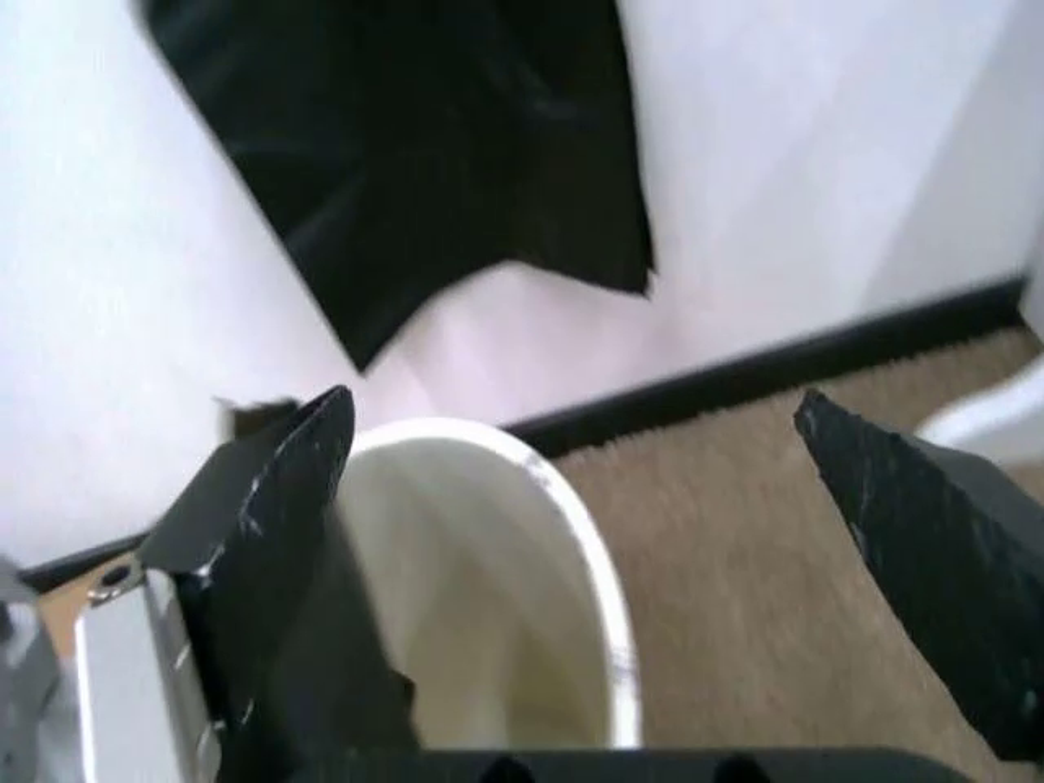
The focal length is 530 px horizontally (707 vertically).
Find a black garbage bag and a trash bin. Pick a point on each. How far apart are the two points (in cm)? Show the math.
Black garbage bag: pixel (418, 142), depth ≈ 37.8 cm
Trash bin: pixel (486, 566), depth ≈ 35.9 cm
Gap in the image plane ≈ 22.8 cm
Depth gap = 37.8 - 35.9 = 1.9 cm
Total distance = √(gap in the image plane² + depth gap²) = √(22.8² + 1.9²) = 22.9 cm
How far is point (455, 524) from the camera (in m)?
0.346
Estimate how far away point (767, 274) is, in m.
0.497
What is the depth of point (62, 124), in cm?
41.5
